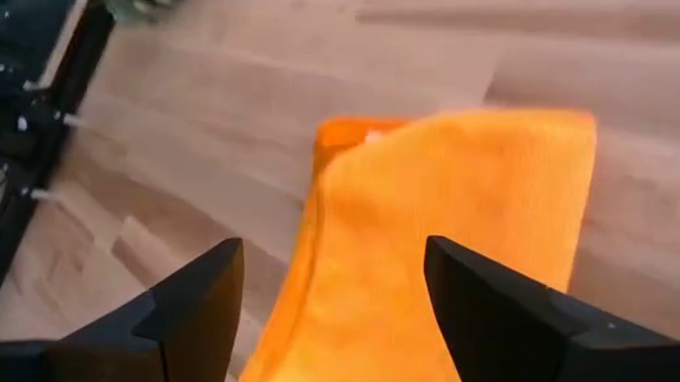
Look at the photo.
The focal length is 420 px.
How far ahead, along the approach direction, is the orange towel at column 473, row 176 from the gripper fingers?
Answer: 11.0 centimeters.
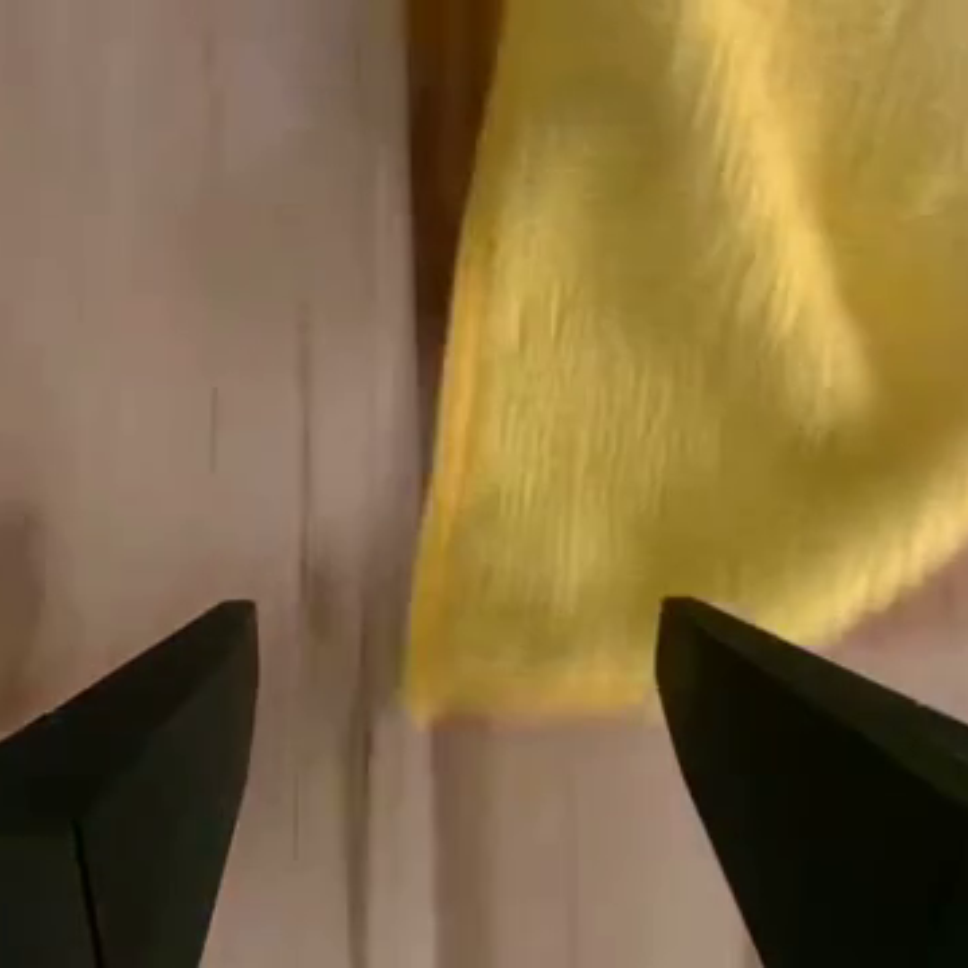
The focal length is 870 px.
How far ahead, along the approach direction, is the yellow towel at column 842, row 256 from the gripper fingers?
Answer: 3.8 centimeters.
